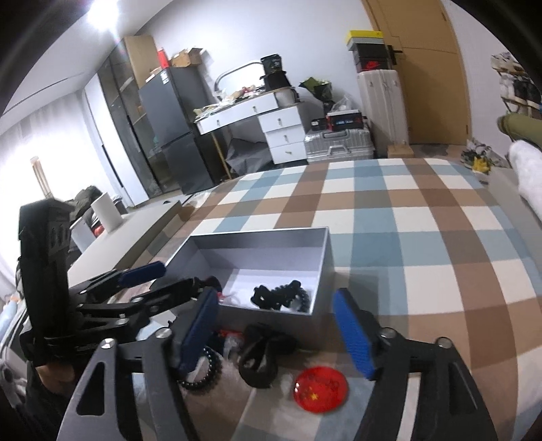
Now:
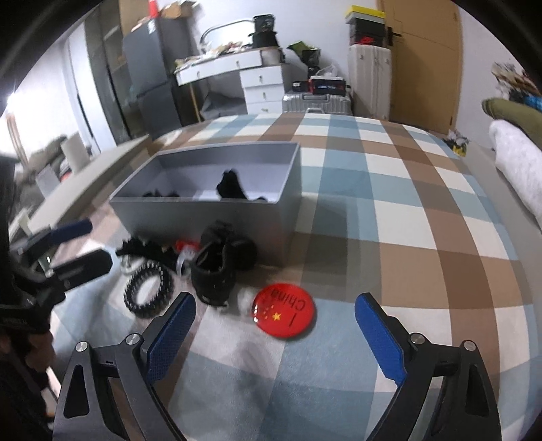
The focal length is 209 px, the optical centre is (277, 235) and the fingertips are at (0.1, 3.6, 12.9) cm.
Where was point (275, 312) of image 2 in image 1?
[312, 392]
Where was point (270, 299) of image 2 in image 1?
[308, 382]
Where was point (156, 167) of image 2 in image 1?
[192, 248]
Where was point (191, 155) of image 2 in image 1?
[226, 238]
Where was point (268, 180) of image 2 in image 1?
[302, 262]
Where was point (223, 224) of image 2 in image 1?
[264, 325]
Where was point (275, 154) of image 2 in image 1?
[307, 239]
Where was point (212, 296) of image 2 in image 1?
[257, 381]
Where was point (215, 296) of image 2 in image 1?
[260, 381]
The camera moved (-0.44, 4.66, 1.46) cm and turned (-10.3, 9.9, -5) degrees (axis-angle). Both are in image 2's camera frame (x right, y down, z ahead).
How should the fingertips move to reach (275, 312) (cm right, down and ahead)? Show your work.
Match in image 1: (312, 392)
Lens distortion: too large to triangulate
Estimated depth ≈ 13.4 cm
Right of the camera ≈ -0.1 cm
Down from the camera ≈ 5.1 cm
From the fingertips = (right, down, depth) - fingertips = (-0.1, 5.1, 13.4) - (0.1, 3.6, 12.9) = (-0.2, 1.5, 0.5) cm
Between the fingers? maybe
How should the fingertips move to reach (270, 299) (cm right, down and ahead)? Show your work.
Match in image 1: (308, 382)
Lens distortion: too large to triangulate
Estimated depth ≈ 14.1 cm
Right of the camera = (x - centre x) × depth / focal length = (270 - 277) × 14.1 / 209 = -0.5 cm
Down from the camera = (y - centre y) × depth / focal length = (299 - 235) × 14.1 / 209 = 4.3 cm
From the fingertips = (right, down, depth) - fingertips = (-0.5, 4.3, 14.1) - (0.1, 3.6, 12.9) = (-0.6, 0.7, 1.2) cm
Between the fingers? maybe
